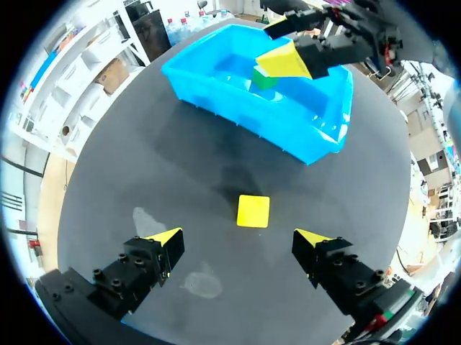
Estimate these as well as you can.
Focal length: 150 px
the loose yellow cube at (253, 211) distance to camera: 0.144m
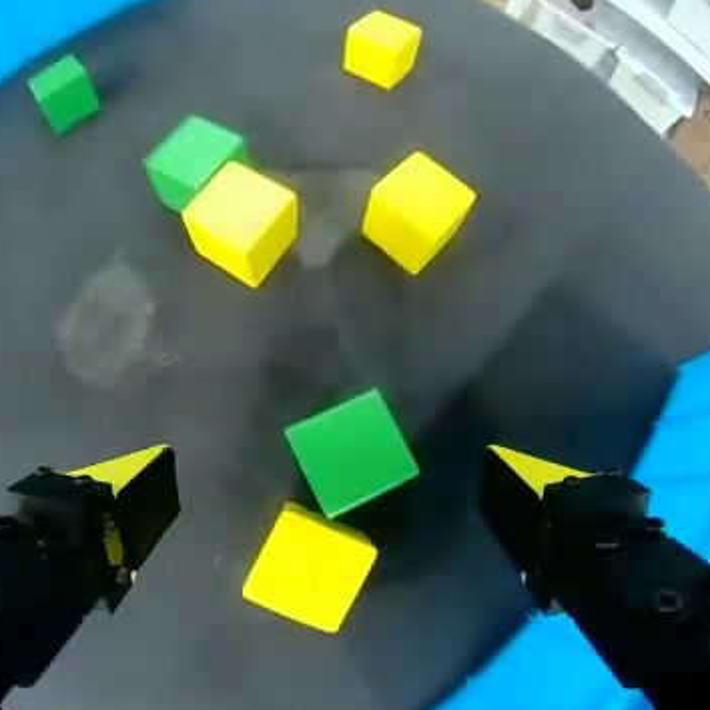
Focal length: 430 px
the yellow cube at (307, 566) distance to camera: 0.099m
